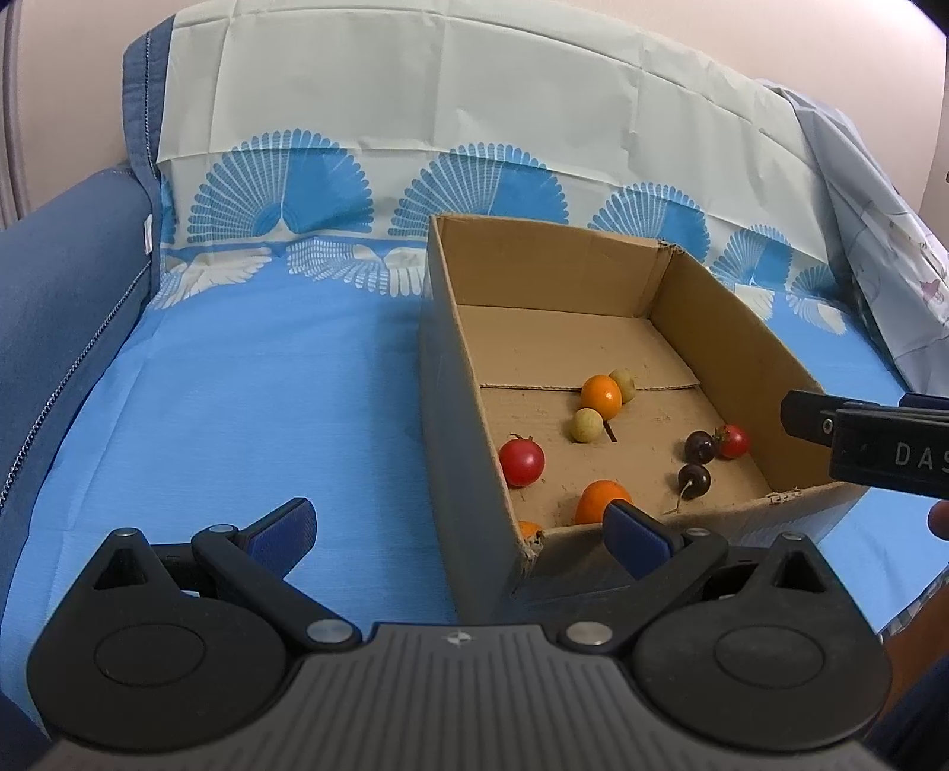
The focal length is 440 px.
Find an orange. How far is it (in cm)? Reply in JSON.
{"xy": [604, 488], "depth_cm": 26.8}
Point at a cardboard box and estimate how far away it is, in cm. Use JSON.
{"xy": [528, 309], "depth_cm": 48.4}
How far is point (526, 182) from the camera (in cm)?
60.2
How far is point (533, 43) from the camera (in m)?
0.492
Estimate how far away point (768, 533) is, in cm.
19.1
